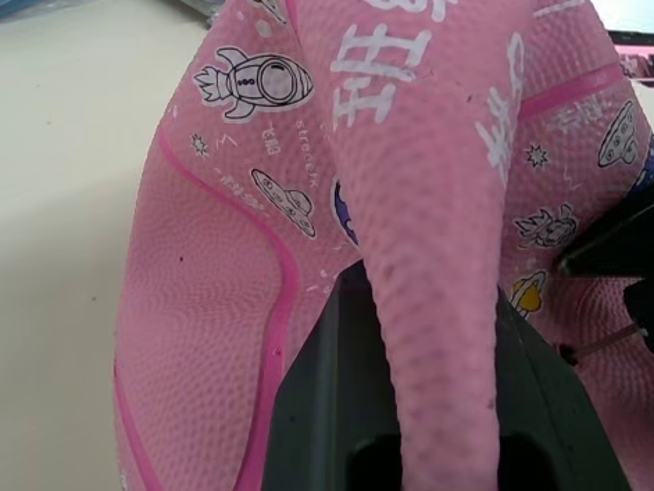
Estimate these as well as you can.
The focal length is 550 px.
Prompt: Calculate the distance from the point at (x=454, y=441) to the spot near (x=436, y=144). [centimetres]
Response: About 3.2 cm.

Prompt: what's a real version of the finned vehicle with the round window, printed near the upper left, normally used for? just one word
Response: spaceflight

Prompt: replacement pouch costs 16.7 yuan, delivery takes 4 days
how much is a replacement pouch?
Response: 16.7 yuan

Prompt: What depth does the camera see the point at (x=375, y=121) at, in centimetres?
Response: About 6.4 cm.

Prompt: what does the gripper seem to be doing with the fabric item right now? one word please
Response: gripping

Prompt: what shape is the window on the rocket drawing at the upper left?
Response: the window is round.

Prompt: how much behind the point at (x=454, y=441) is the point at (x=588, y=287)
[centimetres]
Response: About 7.5 cm.

